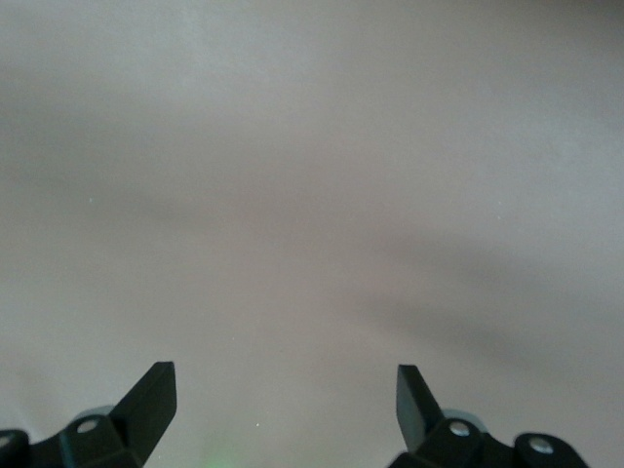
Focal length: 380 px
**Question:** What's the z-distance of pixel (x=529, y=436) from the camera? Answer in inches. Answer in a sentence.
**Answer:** Along the camera's viewing axis, pixel (x=529, y=436) is 4 inches out.

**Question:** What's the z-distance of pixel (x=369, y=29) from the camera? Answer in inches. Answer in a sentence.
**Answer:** Along the camera's viewing axis, pixel (x=369, y=29) is 17 inches out.

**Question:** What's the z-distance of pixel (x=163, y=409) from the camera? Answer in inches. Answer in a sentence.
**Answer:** Along the camera's viewing axis, pixel (x=163, y=409) is 5 inches out.

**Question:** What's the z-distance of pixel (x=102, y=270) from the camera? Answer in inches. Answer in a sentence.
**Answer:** Along the camera's viewing axis, pixel (x=102, y=270) is 22 inches out.

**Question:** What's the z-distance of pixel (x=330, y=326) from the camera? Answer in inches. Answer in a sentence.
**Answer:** Along the camera's viewing axis, pixel (x=330, y=326) is 21 inches out.

